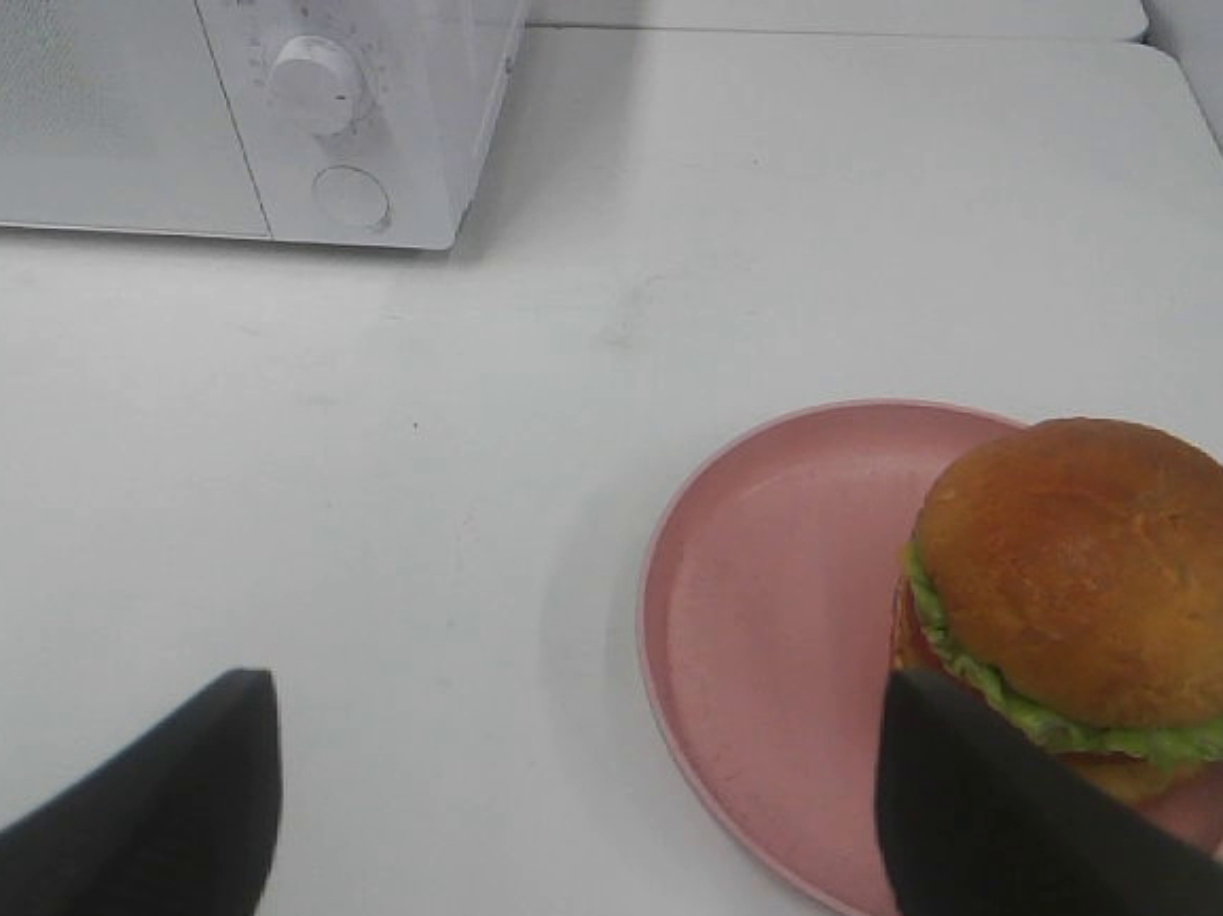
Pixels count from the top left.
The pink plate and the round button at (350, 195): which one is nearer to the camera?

Closer: the pink plate

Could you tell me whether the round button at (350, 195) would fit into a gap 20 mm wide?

No.

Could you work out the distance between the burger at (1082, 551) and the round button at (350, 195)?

Looks like 360 mm.

